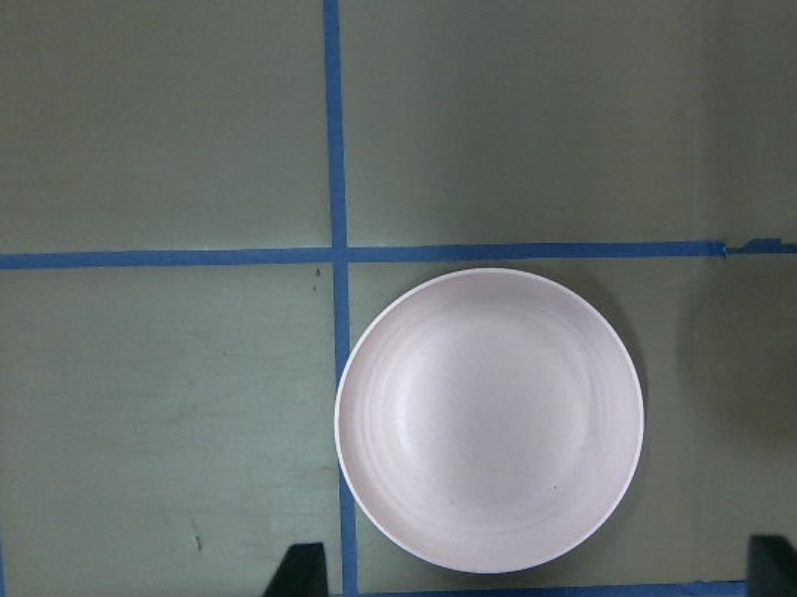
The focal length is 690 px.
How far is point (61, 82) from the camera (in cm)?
44.3
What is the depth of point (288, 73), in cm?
44.7
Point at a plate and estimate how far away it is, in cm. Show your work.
Location: (492, 419)
Endpoints: (335, 420), (643, 420)
Apparent span = 643 − 335 = 308 px
True span ≈ 20.0 cm
Distance = focal length × true span / apparent span = 690 × 20.0 / 308 = 44.8 cm
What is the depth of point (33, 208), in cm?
44.9
